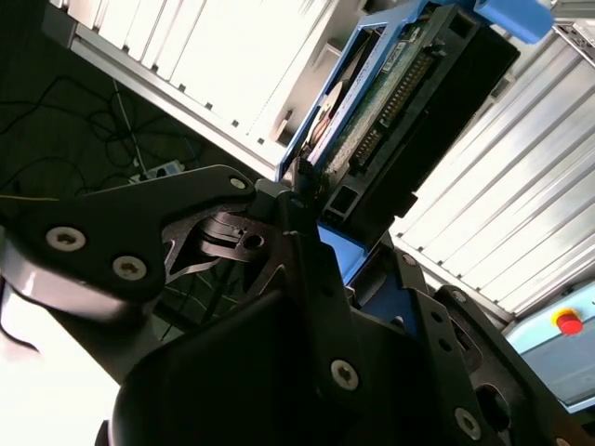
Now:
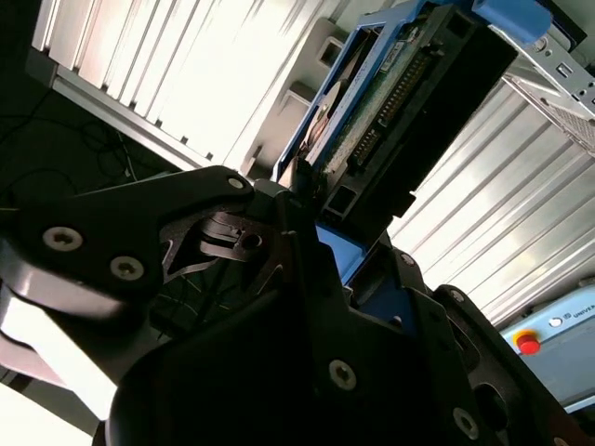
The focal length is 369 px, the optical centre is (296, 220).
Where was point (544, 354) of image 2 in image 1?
[585, 335]
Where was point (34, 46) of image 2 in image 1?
[53, 3]
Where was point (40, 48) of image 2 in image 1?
[58, 5]
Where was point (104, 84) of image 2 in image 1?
[125, 44]
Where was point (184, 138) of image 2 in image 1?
[209, 104]
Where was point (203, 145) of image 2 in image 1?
[228, 112]
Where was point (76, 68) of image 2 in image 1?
[96, 27]
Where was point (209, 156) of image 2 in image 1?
[235, 123]
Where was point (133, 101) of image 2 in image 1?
[155, 64]
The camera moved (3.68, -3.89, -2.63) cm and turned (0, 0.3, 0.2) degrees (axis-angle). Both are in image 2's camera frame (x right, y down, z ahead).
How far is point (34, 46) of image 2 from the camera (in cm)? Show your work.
Match in image 1: (53, 3)
Lens distortion: small
Corrected for the turn = (53, 3) rotated by (0, -0.3, -0.2) degrees = (49, 3)
Shift in y = 3 - 46 = -43 px
Pixels from centre = 3 - 220 = -217 px
Depth = (focal length × move down - pixels from centre × move ahead) / shift = (369 × (-3.89) - (-217) × (-2.63)) / (-43) = (-1435.41 - 570.71) / (-43) = -2006.12 / (-43) = 46.7 cm
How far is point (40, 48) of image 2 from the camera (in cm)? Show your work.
Match in image 1: (58, 5)
Lens distortion: small
Corrected for the turn = (58, 5) rotated by (0, -0.3, -0.2) degrees = (55, 5)
Shift in y = 5 - 48 = -43 px
Pixels from centre = 5 - 220 = -215 px
Depth = (focal length × move down - pixels from centre × move ahead) / shift = (369 × (-3.89) - (-215) × (-2.63)) / (-43) = (-1435.41 - 565.45) / (-43) = -2000.86 / (-43) = 46.5 cm
